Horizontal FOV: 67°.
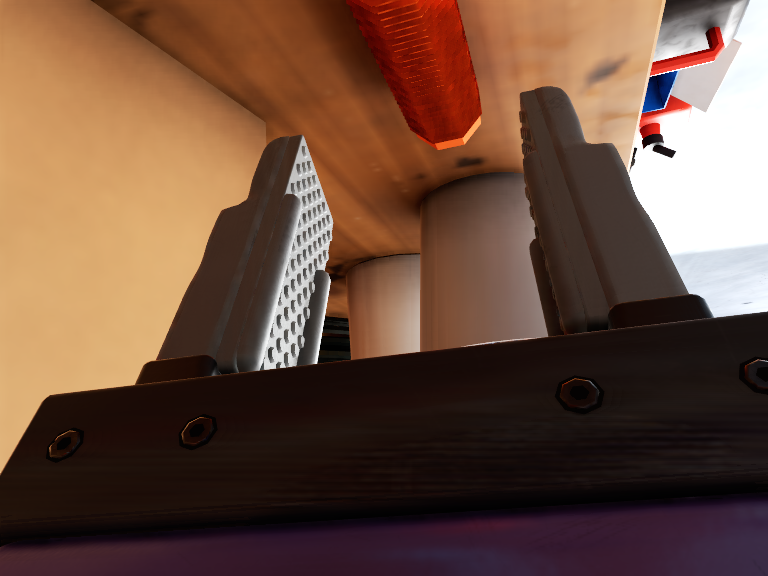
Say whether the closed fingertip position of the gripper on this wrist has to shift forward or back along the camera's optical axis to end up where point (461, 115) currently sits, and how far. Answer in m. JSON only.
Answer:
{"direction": "forward", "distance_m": 0.078}

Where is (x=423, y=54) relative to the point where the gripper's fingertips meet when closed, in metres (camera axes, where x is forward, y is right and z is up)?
(0.037, 0.004, 0.043)

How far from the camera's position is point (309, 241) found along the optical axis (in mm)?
138

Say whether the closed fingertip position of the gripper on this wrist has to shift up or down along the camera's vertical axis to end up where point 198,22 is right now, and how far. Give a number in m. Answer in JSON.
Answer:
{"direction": "up", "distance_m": 0.061}

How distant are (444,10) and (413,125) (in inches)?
2.56

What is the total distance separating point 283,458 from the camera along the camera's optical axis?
6.3 cm

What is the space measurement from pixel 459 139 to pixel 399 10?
82mm

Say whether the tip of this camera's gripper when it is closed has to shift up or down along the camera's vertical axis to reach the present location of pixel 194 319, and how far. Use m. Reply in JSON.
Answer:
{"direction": "down", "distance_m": 0.038}

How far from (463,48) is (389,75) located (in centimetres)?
2.7

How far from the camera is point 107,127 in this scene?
0.614ft

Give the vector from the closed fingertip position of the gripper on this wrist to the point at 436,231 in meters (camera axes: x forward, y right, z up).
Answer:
(0.196, 0.022, 0.001)

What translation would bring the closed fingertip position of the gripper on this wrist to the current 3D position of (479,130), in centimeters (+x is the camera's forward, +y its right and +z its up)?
(14.2, 3.9, 4.7)

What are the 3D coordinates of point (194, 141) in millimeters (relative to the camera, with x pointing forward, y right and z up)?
(223, -72, 56)

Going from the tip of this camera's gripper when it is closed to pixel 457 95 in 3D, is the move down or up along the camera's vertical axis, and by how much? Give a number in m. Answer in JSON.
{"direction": "up", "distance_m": 0.039}

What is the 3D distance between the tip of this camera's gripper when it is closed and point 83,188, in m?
0.102

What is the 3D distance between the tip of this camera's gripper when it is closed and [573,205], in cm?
5.8

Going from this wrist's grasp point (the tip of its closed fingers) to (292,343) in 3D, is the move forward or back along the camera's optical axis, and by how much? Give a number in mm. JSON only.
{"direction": "back", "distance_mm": 32}

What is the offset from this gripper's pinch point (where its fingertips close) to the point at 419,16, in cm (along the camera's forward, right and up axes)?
(2.0, 0.2, 4.7)

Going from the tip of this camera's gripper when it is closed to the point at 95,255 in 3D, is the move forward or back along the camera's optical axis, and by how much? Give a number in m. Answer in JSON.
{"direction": "forward", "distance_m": 0.024}

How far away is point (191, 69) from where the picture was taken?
0.229m
